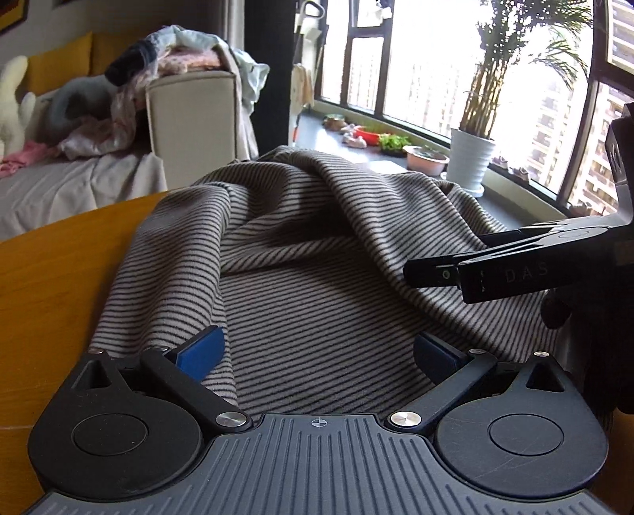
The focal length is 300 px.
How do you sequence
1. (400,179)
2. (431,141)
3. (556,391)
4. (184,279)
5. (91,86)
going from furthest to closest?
(431,141)
(91,86)
(400,179)
(184,279)
(556,391)

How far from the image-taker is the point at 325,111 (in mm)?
3473

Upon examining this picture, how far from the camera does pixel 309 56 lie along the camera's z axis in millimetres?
3365

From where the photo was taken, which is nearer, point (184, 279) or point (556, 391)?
point (556, 391)

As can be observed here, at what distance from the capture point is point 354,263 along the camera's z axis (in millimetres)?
209

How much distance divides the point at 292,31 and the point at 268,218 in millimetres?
1307

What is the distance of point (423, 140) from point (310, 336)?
2.557 meters

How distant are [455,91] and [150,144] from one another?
228.1 centimetres

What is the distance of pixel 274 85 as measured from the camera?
1148 mm

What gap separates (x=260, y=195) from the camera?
0.735ft

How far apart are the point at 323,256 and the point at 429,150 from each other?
7.548ft

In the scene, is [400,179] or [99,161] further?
[99,161]

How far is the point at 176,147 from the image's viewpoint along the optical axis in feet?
2.208

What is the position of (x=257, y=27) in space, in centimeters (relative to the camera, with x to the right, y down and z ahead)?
(-25.1, -98.9, 92.9)

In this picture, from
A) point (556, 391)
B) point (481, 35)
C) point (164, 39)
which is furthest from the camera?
point (481, 35)

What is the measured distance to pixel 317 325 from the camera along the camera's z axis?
0.551ft

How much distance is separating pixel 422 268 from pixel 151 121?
0.746 meters

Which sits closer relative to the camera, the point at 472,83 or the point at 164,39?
the point at 164,39

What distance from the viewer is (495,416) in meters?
0.055

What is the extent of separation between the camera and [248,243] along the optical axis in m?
0.204

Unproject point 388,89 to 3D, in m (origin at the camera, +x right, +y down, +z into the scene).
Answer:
(0.715, -1.762, 2.576)

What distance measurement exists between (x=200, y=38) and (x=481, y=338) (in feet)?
2.880

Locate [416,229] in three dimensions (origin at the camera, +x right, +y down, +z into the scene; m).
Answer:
(0.075, -0.026, 0.215)
